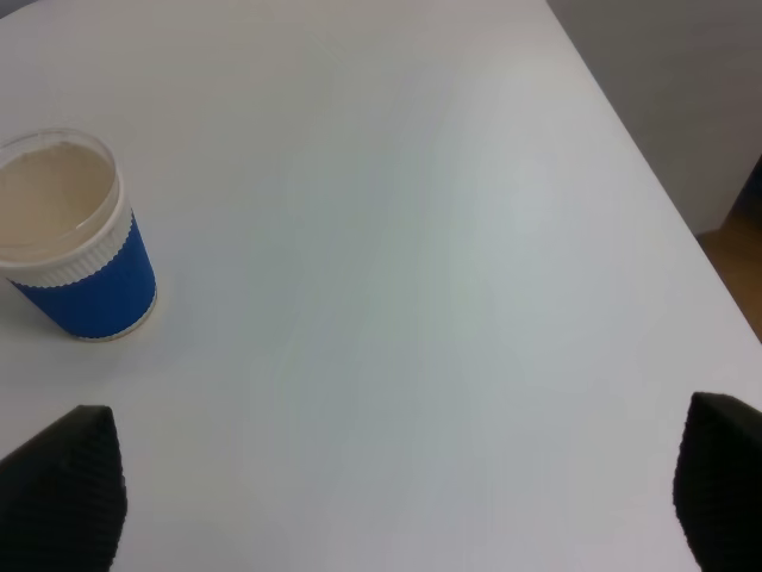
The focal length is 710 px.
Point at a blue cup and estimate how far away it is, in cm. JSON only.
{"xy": [77, 255], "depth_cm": 33.7}
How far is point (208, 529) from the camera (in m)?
0.344
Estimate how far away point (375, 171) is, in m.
0.485
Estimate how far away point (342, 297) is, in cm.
42.3
